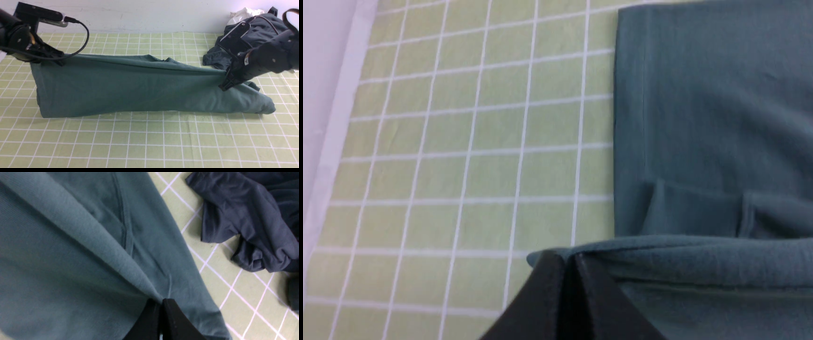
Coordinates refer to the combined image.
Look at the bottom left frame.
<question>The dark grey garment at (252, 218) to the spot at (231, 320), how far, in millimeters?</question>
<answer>127 mm</answer>
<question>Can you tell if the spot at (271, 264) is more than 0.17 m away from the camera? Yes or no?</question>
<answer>Yes</answer>
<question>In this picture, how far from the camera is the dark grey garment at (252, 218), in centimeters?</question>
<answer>25.6 cm</answer>
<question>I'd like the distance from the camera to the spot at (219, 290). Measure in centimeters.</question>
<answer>26.4 cm</answer>
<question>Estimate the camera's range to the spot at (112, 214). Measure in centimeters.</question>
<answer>21.2 cm</answer>
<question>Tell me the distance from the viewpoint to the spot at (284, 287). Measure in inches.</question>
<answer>12.1 in</answer>
